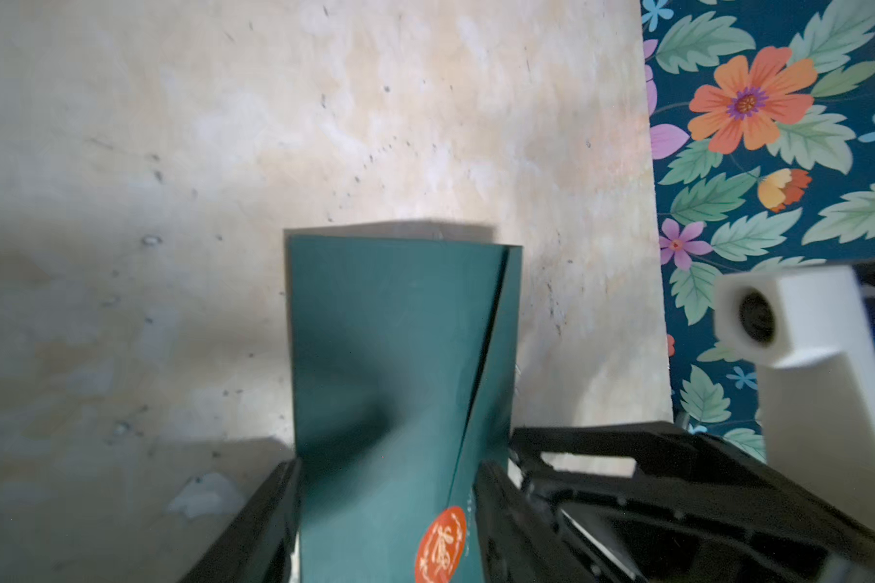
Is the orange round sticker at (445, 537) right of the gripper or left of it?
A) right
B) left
A
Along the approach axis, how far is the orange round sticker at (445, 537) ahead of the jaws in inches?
0.3 in
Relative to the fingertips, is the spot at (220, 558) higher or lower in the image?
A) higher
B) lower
B
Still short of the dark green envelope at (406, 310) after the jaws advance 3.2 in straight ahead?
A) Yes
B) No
B
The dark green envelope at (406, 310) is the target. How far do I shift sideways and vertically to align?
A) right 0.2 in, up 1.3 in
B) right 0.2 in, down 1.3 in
A
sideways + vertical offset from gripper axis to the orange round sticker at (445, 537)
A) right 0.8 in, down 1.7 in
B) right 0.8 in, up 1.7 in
A
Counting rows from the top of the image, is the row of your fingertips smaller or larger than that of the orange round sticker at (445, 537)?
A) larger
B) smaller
B
